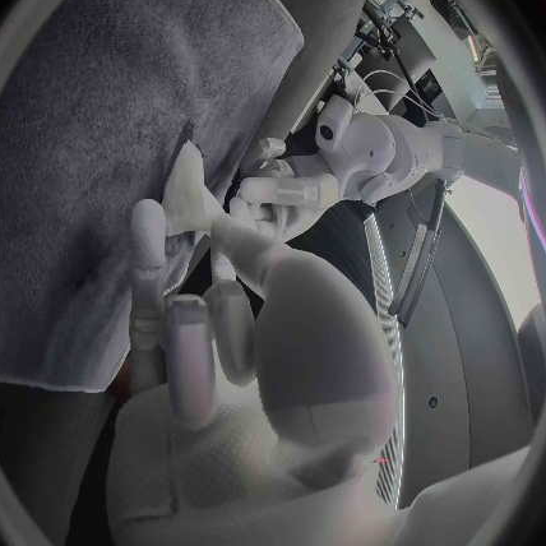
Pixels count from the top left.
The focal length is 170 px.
- Calculate the distance from the surface at (114, 174) to the surface at (181, 255). In centimetres, please. Number only.
= 18.4
- Is the surface at (185, 139) less than 24 centimetres out from the lens?
= yes
- Is the surface at (239, 116) in excess of 9.7 centimetres from the lens?
= yes
- Could you estimate how far the surface at (394, 249) is from the camera in centimetres? Number only.
= 160.2
- Estimate the real-world distance between the surface at (394, 249) and the surface at (239, 116). In centimetres, please. Number only.
= 198.6
- More than 40 centimetres between the camera and the surface at (181, 255)?
= no
- how far the surface at (180, 248) from the surface at (185, 139)
In centimetres, please. Number only.
= 14.1
